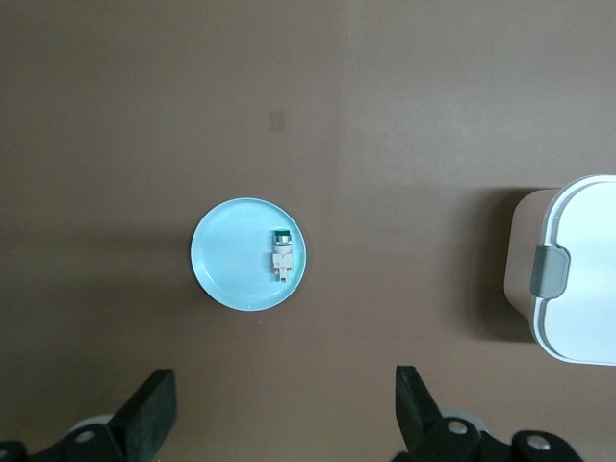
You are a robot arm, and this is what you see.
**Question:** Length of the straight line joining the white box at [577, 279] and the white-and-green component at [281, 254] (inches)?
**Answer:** approximately 15.5 in

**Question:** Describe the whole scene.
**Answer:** A light blue plate holding a small white-and-green part sits on a plain brownish surface. A white lidded container with a grey clasp is partly visible on the right. Two black gripper parts reach in from the bottom edge.

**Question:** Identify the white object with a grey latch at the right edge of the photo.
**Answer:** It is a lidded container, only partly in view.

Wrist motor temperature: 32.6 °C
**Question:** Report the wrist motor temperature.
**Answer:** The wrist motor temperature is 32.6 °C.

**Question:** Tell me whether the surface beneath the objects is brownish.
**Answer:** Yes, it is brownish.

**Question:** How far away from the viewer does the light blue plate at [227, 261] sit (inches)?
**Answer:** approximately 24.1 in

